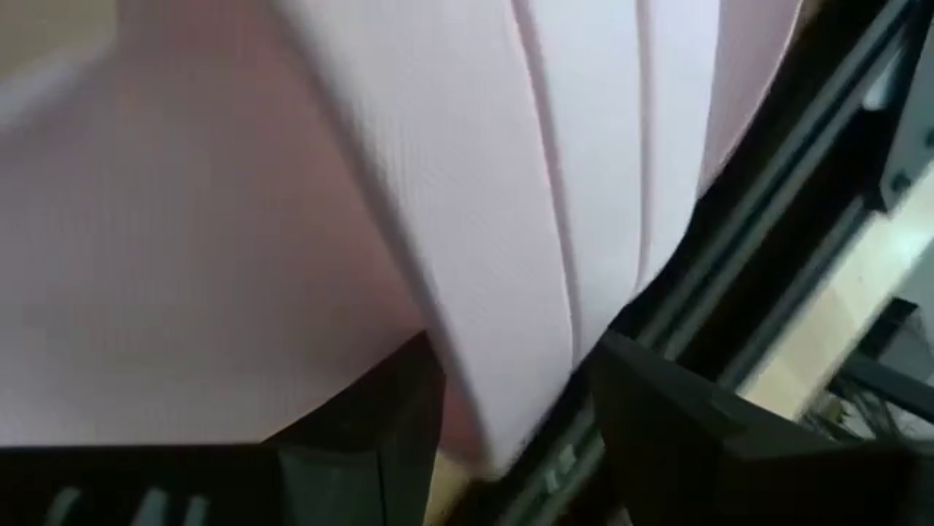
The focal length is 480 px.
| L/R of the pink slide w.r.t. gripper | Left |
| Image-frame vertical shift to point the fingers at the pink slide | Up |
